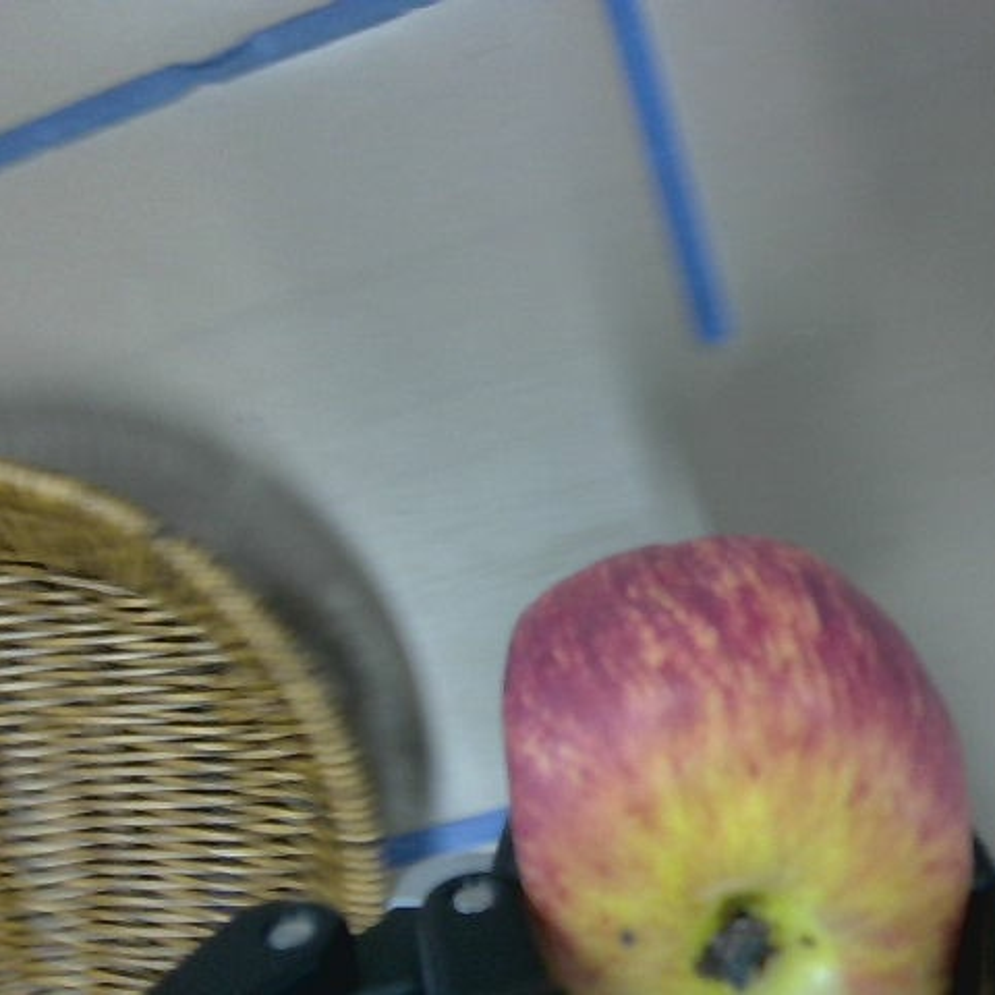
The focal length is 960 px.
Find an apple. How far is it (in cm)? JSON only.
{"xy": [741, 803], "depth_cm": 9.7}
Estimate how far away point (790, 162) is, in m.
0.262
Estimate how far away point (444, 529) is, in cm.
27.9
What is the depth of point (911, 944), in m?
0.102
